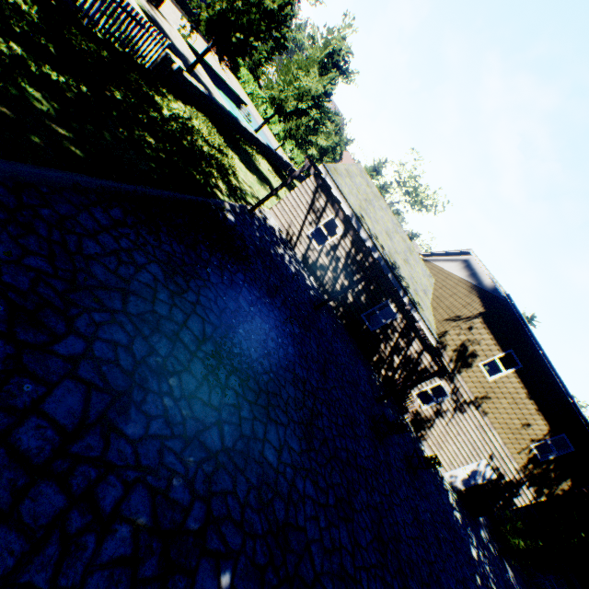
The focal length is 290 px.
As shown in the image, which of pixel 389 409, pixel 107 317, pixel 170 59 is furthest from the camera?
pixel 389 409

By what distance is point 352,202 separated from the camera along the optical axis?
14336mm

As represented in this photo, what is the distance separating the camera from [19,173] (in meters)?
3.98

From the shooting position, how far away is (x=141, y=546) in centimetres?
292

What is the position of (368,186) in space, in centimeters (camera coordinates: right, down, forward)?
(530, -774, 2108)

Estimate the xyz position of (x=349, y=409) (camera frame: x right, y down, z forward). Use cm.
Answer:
(177, 373, 951)

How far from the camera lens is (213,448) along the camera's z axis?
4.26 metres

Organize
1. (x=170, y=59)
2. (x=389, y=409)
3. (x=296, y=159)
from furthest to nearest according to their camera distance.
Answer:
(x=296, y=159) > (x=389, y=409) > (x=170, y=59)

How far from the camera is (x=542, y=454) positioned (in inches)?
668

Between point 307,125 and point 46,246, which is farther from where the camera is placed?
point 307,125

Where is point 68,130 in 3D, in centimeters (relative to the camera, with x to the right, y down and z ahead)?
(-412, -300, 538)

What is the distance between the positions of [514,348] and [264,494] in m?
14.3

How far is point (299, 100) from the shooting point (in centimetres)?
2012

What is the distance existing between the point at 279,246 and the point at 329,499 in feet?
31.5

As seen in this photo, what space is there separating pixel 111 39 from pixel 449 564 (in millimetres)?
19912

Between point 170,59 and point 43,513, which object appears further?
point 170,59

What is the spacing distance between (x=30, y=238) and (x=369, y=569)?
26.5 ft

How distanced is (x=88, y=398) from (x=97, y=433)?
40 cm

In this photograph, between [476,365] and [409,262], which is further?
[409,262]

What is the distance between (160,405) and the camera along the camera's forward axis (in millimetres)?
3930

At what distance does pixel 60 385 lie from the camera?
121 inches

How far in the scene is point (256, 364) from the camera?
6.39 m

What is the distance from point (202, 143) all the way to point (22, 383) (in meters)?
11.3
